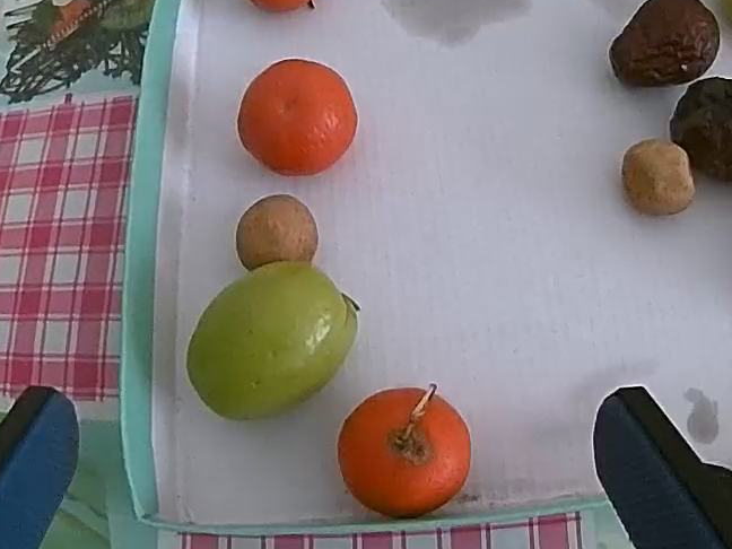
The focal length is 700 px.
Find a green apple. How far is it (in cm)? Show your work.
Location: (268, 343)
Edge pixels: (206, 404), (329, 281)
Size in the image = sqrt((329 - 206)^2 + (404 - 281)^2) = 174 px
Physical size: about 4.9 cm
Distance = focal length * physical size / size in the image = 700 * 4.9 / 174 = 19.7 cm
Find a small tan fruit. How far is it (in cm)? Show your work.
Location: (275, 231)
Edge pixels: (236, 235), (315, 225)
Size in the image = sqrt((315 - 236)^2 + (235 - 225)^2) = 80 px
Physical size: about 2.5 cm
Distance = focal length * physical size / size in the image = 700 * 2.5 / 80 = 21.9 cm
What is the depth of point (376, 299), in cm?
22.1
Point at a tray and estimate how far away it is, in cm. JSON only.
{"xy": [488, 246], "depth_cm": 22.4}
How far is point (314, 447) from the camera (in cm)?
20.2
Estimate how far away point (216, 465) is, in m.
0.203
